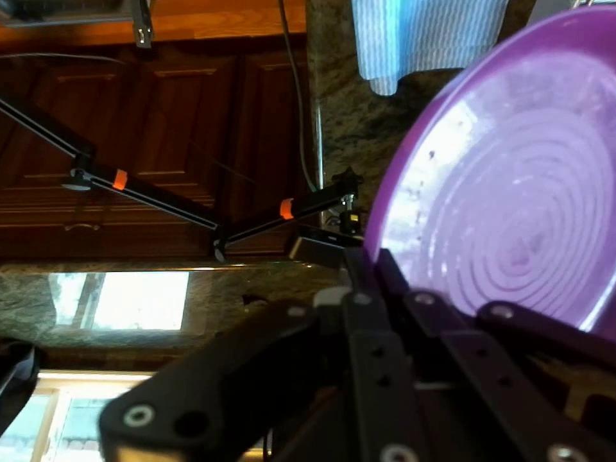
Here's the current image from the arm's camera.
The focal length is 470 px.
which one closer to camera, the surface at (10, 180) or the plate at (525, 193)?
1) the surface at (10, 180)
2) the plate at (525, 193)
2)

